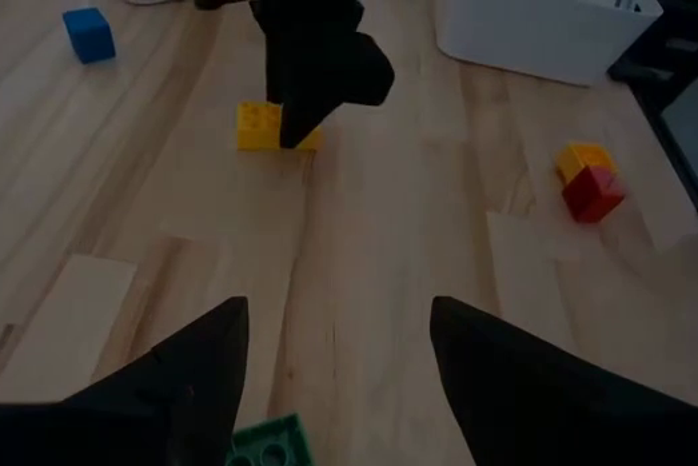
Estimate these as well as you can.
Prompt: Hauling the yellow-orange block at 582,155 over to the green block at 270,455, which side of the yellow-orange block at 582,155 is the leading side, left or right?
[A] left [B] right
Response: A

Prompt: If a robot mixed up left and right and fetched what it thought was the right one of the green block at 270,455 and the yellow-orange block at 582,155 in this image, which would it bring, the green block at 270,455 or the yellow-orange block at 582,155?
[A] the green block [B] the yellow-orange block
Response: A

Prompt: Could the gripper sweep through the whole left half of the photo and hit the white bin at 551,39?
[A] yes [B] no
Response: B

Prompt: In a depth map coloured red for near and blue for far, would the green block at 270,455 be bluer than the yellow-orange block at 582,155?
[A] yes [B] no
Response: B

